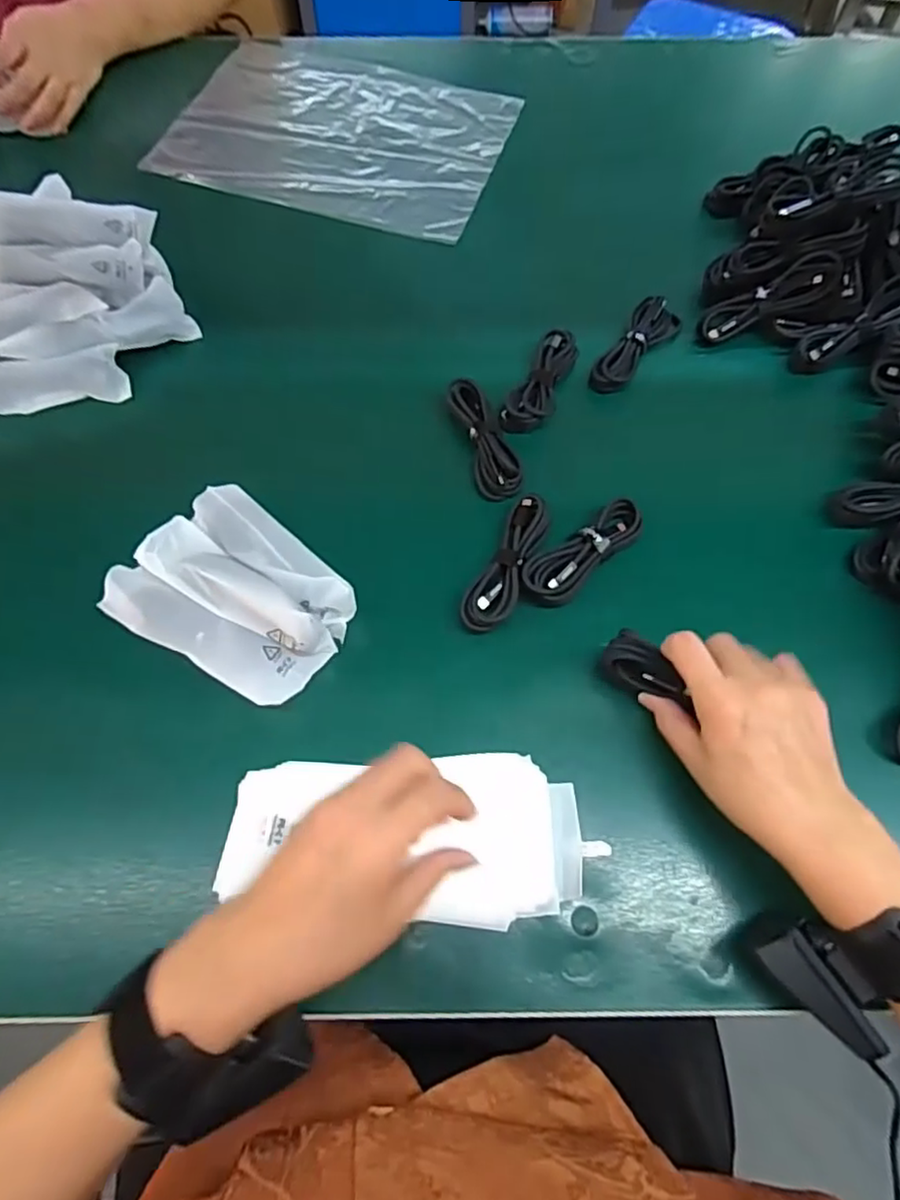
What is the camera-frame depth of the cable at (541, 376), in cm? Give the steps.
Opposite edges: (571, 334), (511, 434)
Real size parallel to the image plane ≈ 9.8 cm
Apparent size = √((571 - 511)² + (434 - 334)²) = 117 px
Focal length ≈ 630 px
Distance = focal length · real size / apparent size = 630 · 9.8 / 117 = 52.8 cm
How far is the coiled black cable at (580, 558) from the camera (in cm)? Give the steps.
Opposite edges: (525, 595), (641, 516)
Real size parallel to the image plane ≈ 10.2 cm
Apparent size = √((641 - 525)² + (595 - 516)²) = 140 px
Distance = focal length · real size / apparent size = 630 · 10.2 / 140 = 45.9 cm
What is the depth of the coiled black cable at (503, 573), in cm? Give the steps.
Opposite edges: (544, 502), (471, 632)
Real size parallel to the image plane ≈ 10.7 cm
Apparent size = √((544 - 471)² + (632 - 502)²) = 149 px
Distance = focal length · real size / apparent size = 630 · 10.7 / 149 = 45.2 cm
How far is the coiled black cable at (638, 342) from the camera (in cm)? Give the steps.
Opposite edges: (589, 387), (668, 308)
Real size parallel to the image plane ≈ 9.8 cm
Apparent size = √((668 - 589)² + (387 - 308)²) = 112 px
Distance = focal length · real size / apparent size = 630 · 9.8 / 112 = 55.1 cm
